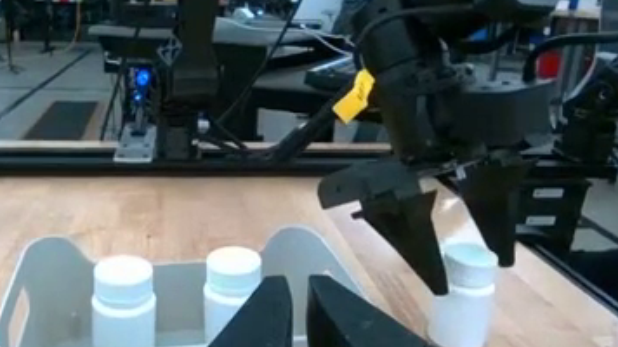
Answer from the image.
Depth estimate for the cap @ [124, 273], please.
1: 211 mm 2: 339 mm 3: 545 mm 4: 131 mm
2
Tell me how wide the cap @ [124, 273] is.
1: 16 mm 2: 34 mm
2
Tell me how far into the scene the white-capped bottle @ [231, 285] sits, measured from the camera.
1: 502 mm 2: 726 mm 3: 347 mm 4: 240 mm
3
